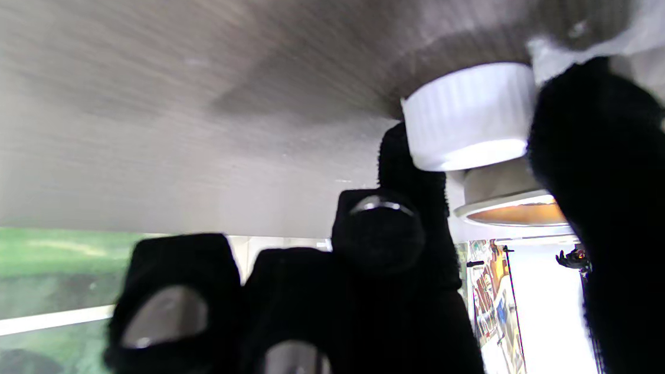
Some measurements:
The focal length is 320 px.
Prompt: Can you estimate how far pixel column 53, row 230 is from the white cap at column 468, row 118?
Response: approx. 14.4 inches

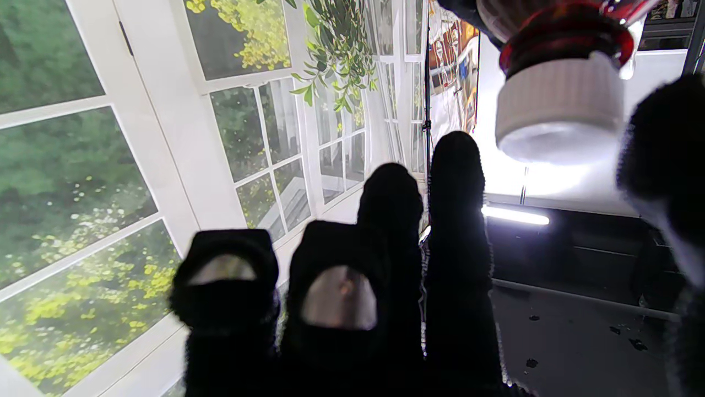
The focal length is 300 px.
Prompt: Can you estimate how far pixel column 533, row 227 is from pixel column 398, row 61?
Response: approx. 120.4 inches

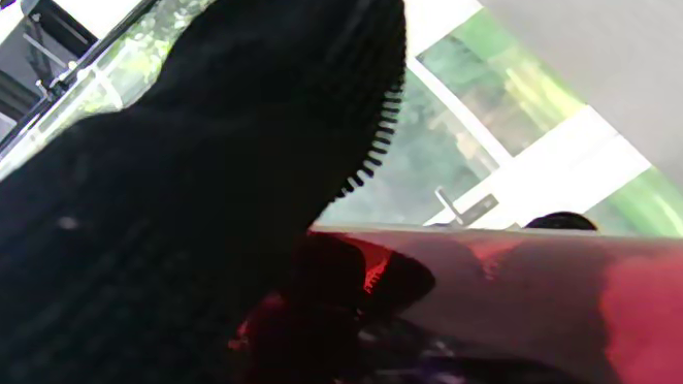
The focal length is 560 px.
Prompt: Can you estimate how far pixel column 497, row 66 is from pixel column 141, row 49?
Response: approx. 25.3 inches

